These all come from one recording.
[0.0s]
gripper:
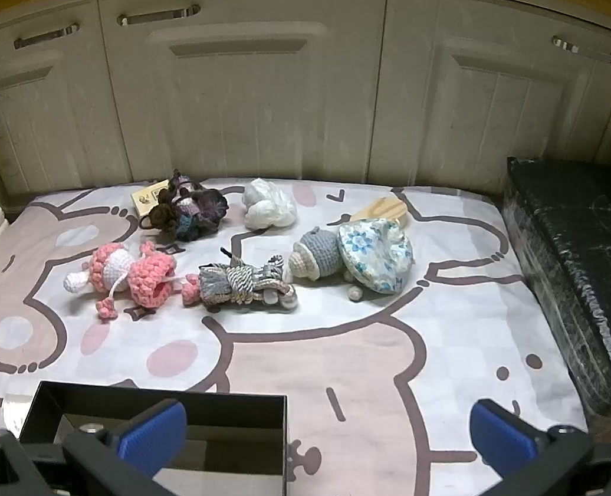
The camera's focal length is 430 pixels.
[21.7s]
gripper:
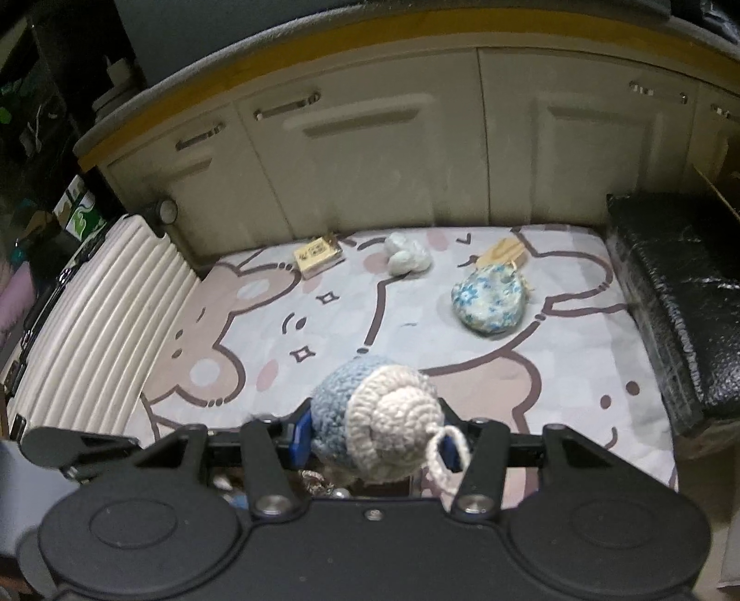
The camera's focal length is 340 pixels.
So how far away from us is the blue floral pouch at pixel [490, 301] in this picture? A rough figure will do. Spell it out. Thirty-nine centimetres
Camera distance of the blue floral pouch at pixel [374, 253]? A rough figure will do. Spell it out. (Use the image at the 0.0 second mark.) Forty-three centimetres
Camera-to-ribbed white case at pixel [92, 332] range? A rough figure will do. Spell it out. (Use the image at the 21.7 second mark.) Thirty-eight centimetres
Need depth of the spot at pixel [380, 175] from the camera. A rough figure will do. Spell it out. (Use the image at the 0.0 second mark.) Fifty-nine centimetres
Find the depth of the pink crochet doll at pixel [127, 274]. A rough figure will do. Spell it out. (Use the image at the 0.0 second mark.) Forty-three centimetres
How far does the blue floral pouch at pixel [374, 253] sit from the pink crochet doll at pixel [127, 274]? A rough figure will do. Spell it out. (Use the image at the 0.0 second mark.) Twenty-six centimetres
